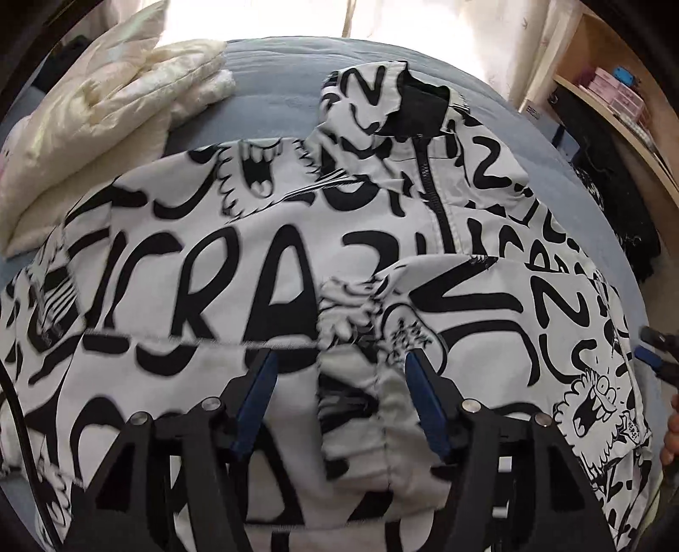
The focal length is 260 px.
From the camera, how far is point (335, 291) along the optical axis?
15.7 centimetres

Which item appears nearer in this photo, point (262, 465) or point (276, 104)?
point (262, 465)

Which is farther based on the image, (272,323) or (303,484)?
(272,323)

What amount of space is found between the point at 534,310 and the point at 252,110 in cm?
37.2

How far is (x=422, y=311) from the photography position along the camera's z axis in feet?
0.52

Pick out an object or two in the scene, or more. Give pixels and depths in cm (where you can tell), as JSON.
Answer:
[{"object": "gathered sleeve cuff", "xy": [361, 404], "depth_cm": 12.4}, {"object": "cream quilted garment", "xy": [107, 127]}, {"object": "blue bed cover", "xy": [272, 89], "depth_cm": 29.6}, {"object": "wooden shelf", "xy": [649, 160]}]

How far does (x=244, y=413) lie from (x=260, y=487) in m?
0.06

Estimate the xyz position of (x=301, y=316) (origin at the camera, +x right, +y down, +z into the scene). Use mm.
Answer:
(-21, 16, 149)

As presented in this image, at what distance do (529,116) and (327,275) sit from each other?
4.351 ft

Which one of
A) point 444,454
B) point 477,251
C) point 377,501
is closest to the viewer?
point 444,454

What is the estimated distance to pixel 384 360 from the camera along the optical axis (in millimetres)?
137

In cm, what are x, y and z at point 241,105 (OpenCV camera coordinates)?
(-12.7, -24.1, 26.5)

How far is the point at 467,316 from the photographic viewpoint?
160mm

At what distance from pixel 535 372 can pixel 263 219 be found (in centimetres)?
23.0

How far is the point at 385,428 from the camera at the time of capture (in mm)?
118

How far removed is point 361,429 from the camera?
0.12 m

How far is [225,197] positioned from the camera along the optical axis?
0.19m

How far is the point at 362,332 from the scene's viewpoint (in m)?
0.14
